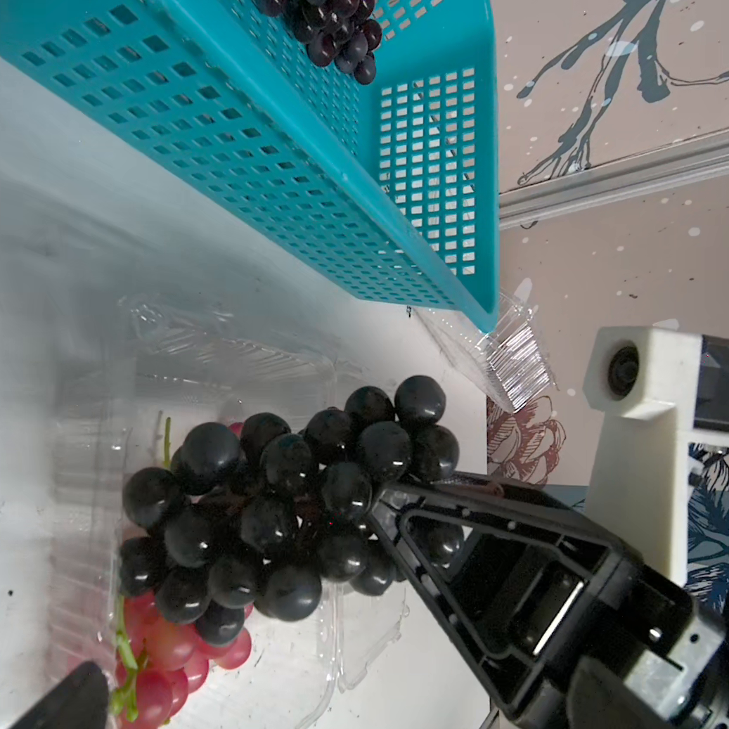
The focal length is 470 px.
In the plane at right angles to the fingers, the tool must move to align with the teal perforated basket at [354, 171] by 7 millimetres right and 83 millimetres up.
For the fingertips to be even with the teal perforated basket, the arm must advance 131 millimetres.
